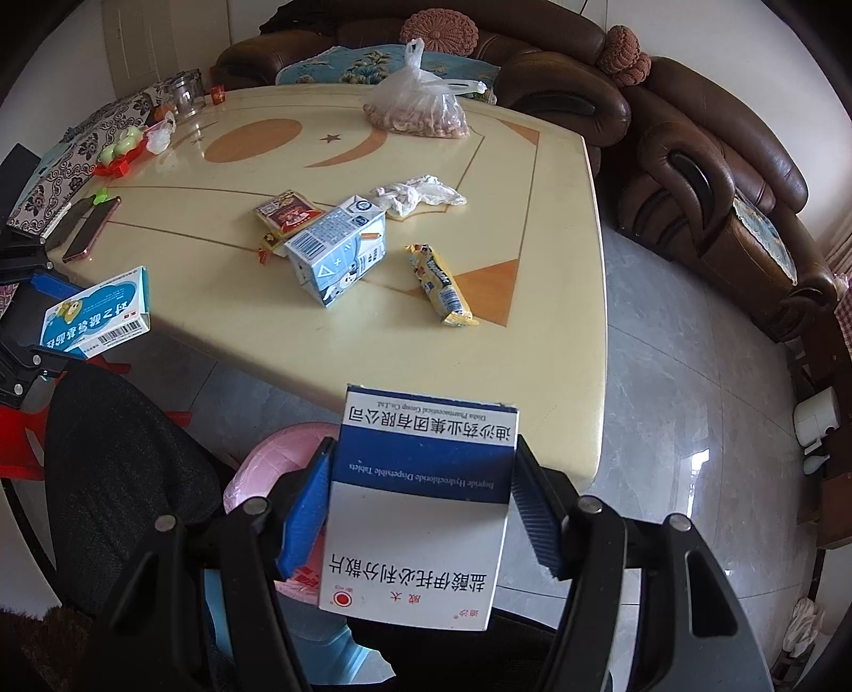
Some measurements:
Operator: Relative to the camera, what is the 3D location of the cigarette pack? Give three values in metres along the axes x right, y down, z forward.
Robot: [-0.151, -0.165, 0.323]
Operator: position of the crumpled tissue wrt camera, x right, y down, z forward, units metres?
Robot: [-0.004, -0.193, 0.353]
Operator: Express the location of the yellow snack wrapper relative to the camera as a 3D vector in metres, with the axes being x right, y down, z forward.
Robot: [0.018, -0.066, 0.285]
